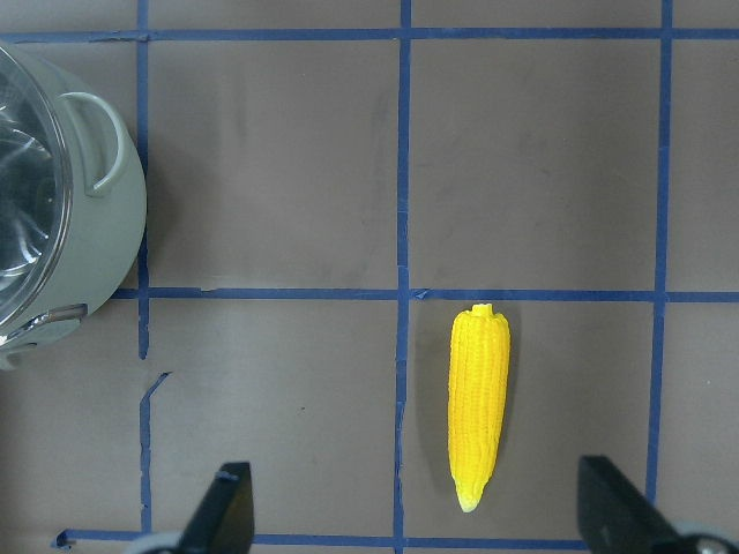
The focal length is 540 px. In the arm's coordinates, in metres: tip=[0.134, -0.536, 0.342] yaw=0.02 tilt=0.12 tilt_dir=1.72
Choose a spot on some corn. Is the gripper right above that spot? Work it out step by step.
Corn: pixel (479, 405)
Where the gripper would land: (394, 344)
Gap right in the image ~ 0.071 m
Gap up in the image ~ -0.048 m
Image right, in the arm's axes = (cos(yaw), sin(yaw)) = (cos(0.02), sin(0.02)) = (1.000, 0.020)
Image up, in the arm's axes = (-sin(yaw), cos(yaw)) = (-0.020, 1.000)
Move = gap right * image right + gap up * image up = 0.071 * (1.000, 0.020) + (-0.048) * (-0.020, 1.000) = (0.072, -0.047) m
Target = tip + move = (0.134, -0.536) + (0.072, -0.047) = (0.206, -0.583) m
Length of the move = sqrt(0.072**2 + (-0.047)**2) = 0.086 m
Lined up (within 0.02 m)? 0.086 >= 0.02, so no
